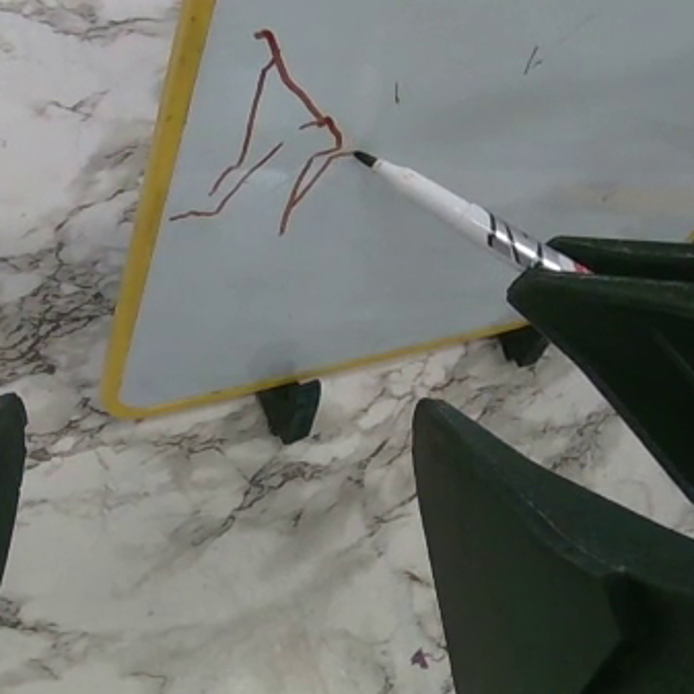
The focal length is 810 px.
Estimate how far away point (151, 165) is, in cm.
20.4
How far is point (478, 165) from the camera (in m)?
0.26
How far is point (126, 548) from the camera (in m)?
0.31
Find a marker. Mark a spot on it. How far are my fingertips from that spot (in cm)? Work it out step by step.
Where the fingertips would meet: at (217, 417), depth ≈ 14.9 cm
Marker: at (474, 221), depth ≈ 22.3 cm
Forward = object depth - fingertip depth = 22.3 - 14.9 = 7.4 cm
Right of the fingertips ≈ 6.8 cm
Down from the fingertips ≈ -4.5 cm
Distance = √(forward² + right² + down²) = √(7.4² + 6.8² + (-4.5)²) = 11.0 cm
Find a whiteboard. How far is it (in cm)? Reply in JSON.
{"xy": [587, 42], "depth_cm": 23.5}
